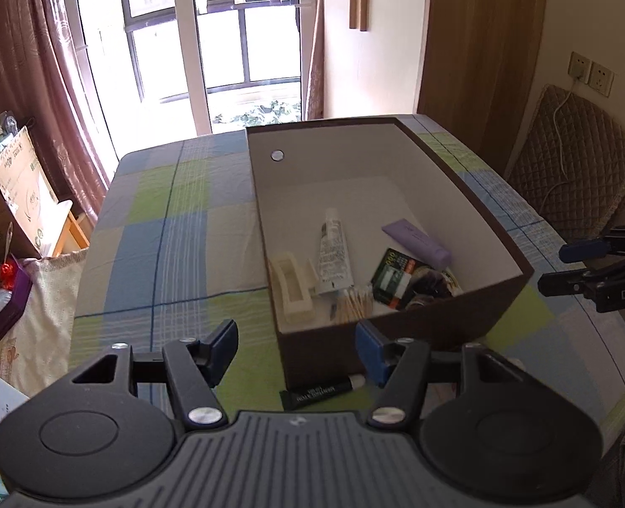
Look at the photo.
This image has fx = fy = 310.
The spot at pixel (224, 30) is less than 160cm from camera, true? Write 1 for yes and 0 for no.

0

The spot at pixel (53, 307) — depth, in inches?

About 24.5in.

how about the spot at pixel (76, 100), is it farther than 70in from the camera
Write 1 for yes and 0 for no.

0

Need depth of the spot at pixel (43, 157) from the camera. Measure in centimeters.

About 102.2cm.

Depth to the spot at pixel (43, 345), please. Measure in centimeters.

About 54.4cm.

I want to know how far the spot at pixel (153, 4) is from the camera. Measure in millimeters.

About 1860mm.

